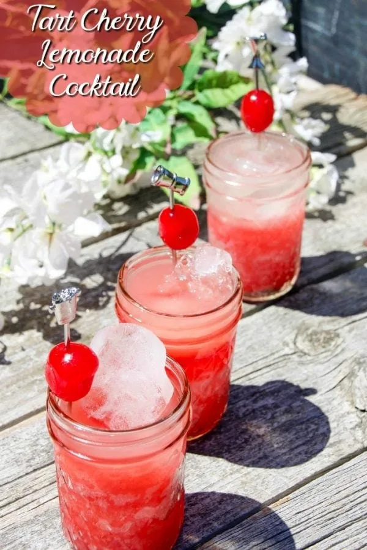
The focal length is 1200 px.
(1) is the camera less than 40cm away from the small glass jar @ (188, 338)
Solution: no
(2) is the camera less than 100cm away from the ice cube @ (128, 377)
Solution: yes
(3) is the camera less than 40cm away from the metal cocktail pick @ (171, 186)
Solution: no
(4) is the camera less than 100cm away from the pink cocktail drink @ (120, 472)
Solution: yes
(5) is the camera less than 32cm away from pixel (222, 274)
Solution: no
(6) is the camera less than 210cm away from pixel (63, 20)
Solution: yes
